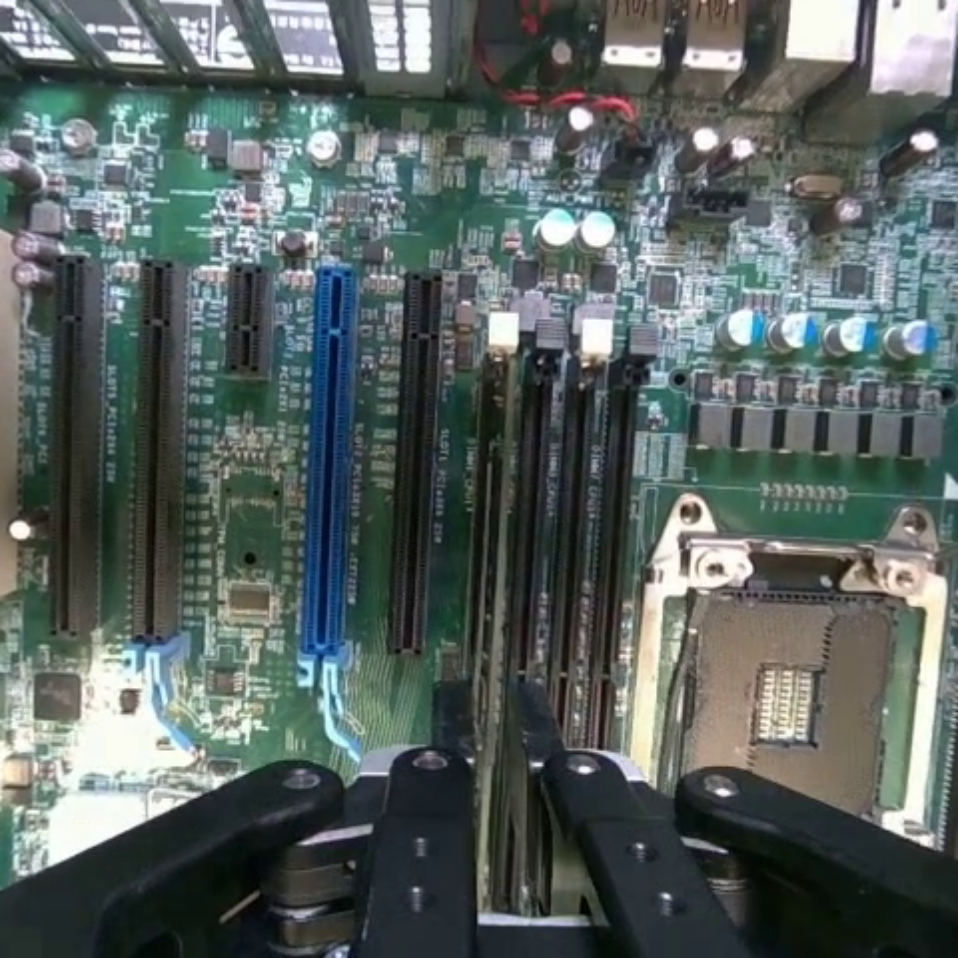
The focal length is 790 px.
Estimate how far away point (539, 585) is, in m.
0.191
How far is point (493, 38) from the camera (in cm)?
17.6
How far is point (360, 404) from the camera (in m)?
0.189
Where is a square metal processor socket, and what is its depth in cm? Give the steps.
Position in the image: (787, 687)
Opposite edges: (636, 649), (939, 671)
Size in the image = √((939 - 636)² + (671 - 649)²) = 304 px
Real size ≈ 7.7 cm
Distance = focal length × real size / size in the image = 790 × 7.7 / 304 = 20.0 cm
